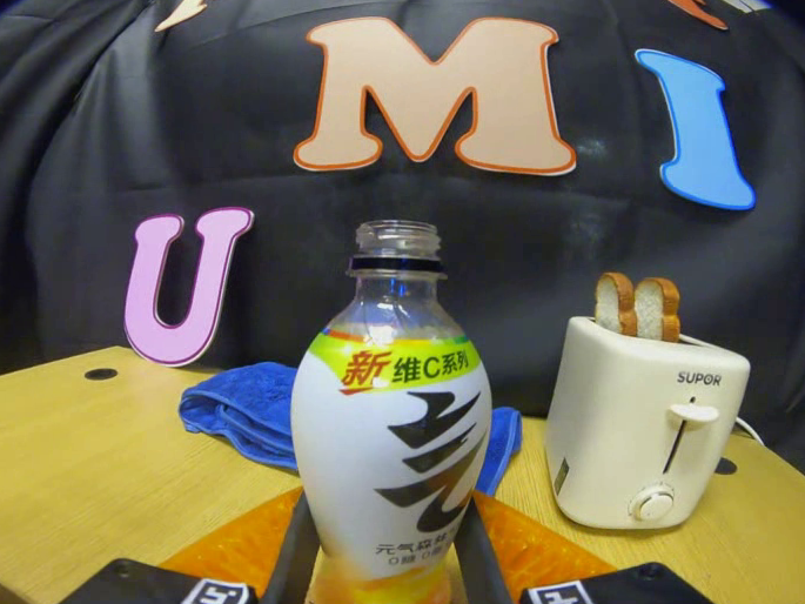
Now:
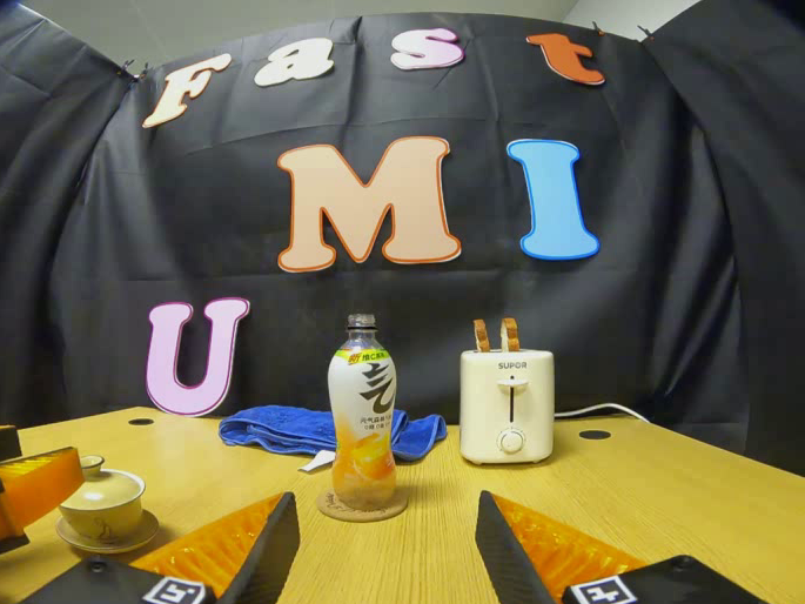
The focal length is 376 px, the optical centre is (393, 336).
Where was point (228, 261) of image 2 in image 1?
[233, 161]
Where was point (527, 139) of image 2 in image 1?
[658, 51]
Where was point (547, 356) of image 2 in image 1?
[740, 365]
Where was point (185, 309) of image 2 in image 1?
[175, 223]
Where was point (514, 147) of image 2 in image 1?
[643, 55]
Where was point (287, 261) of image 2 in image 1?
[308, 155]
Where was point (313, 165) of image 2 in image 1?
[357, 37]
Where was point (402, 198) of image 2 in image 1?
[489, 82]
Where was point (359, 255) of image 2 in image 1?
[418, 152]
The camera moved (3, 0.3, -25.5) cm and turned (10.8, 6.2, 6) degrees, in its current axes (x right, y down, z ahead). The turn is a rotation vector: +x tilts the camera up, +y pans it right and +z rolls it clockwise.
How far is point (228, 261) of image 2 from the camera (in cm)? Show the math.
In image 1: (233, 161)
Lens distortion: too large to triangulate
Depth: about 77.5 cm
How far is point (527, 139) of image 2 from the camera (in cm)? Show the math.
In image 1: (658, 51)
Lens distortion: too large to triangulate
Depth: about 66.5 cm
